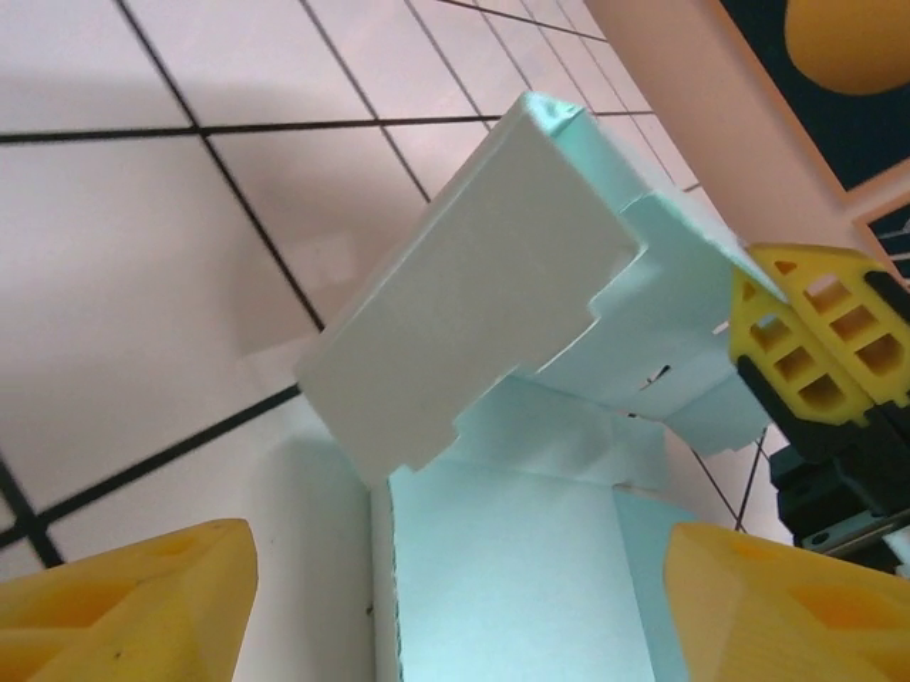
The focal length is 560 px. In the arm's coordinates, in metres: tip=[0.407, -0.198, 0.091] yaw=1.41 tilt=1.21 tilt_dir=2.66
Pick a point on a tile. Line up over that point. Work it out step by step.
Tile: at (150, 311)
Spot straight below the gripper: (254, 618)
Error right in the image ≈ -0.051 m
Error up in the image ≈ 0.075 m
Image right, in the arm's axes = (cos(yaw), sin(yaw)) = (cos(1.41), sin(1.41)) = (0.160, 0.987)
Image up, in the arm's axes = (-sin(yaw), cos(yaw)) = (-0.987, 0.160)
Move = error right · image right + error up · image up = -0.051 · (0.160, 0.987) + 0.075 · (-0.987, 0.160) = (-0.082, -0.038) m
New position = tip + move = (0.407, -0.198) + (-0.082, -0.038) = (0.325, -0.236) m
Distance to move = √((-0.082)² + (-0.038)²) = 0.090 m
Already lined up (within 0.02 m)? 0.090 ≥ 0.02, so no
